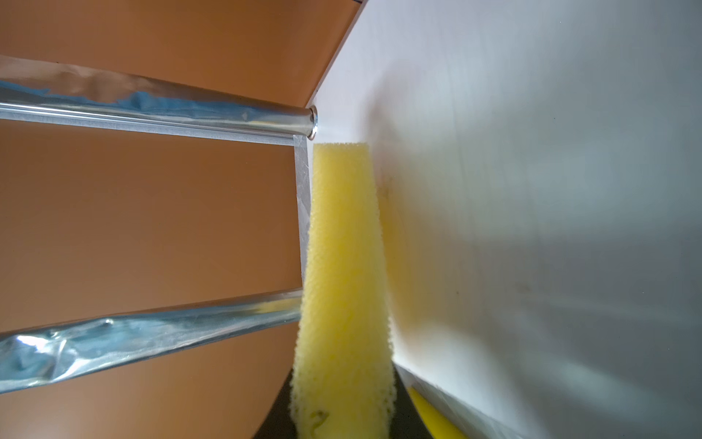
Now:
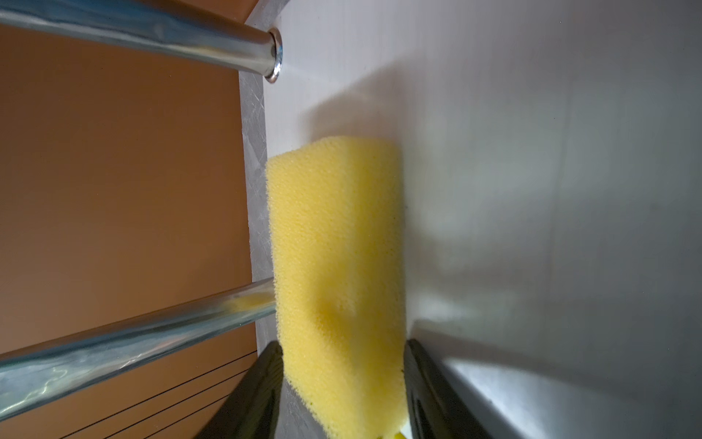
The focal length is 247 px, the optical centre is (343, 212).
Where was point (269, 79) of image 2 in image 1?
[310, 137]
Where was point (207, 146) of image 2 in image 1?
[270, 210]
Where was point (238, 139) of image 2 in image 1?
[294, 203]
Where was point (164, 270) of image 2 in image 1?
hidden
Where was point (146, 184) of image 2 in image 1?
[224, 243]
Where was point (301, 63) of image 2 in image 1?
[328, 122]
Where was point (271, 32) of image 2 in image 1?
[310, 108]
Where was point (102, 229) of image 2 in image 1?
[190, 280]
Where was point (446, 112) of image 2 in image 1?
[402, 113]
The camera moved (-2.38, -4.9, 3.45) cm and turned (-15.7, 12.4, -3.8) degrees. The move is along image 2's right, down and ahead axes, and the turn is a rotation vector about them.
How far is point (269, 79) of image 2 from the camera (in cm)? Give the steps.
Same point in image 1: (310, 137)
Lens distortion: small, but non-square pixels can throw off triangulation
Depth by eye ≈ 17.4 cm
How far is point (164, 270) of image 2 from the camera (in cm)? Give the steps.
Same point in image 1: hidden, so can't triangulate
Depth by eye ≈ 44.6 cm
